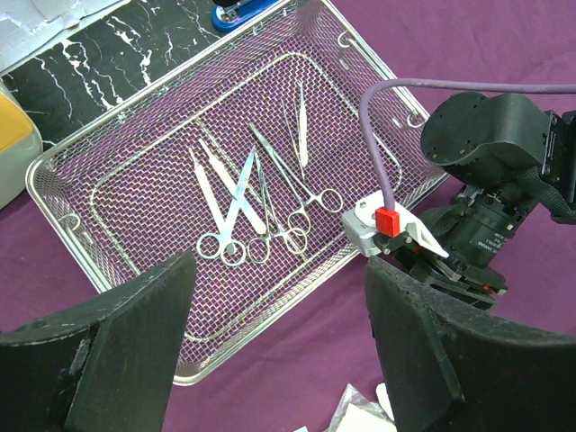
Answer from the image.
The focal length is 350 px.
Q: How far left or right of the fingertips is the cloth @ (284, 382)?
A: Right 5 millimetres.
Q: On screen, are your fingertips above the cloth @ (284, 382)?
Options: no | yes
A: yes
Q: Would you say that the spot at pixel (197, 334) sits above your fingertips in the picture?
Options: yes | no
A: no
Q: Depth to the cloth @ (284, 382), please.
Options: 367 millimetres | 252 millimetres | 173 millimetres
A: 367 millimetres
